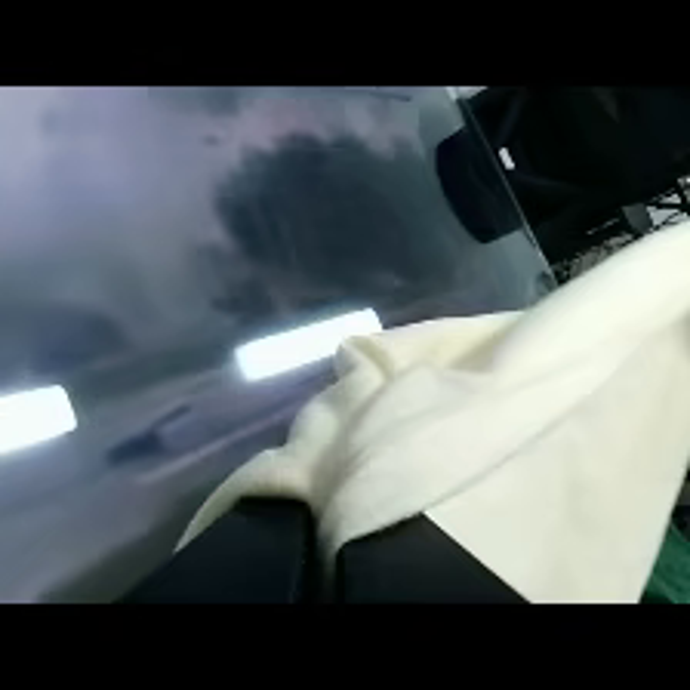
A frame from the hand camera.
(1) Of the two, the point at [133, 525] and the point at [103, 223], which is closest to the camera?
Solution: point at [133, 525]
(2) Please determine whether the point at [528, 291] is closer to the camera than the point at [87, 386].
Solution: No.
(3) From where this photo was taken, how far away is the point at [103, 568]? Report lengths in mm. Just the number.
Solution: 456
(4) Range to the point at [60, 377]? Report lengths in mm. Just the number.
Solution: 485
(5) distance camera the point at [143, 312]
Report lengths in mm. Just the number.
Solution: 554
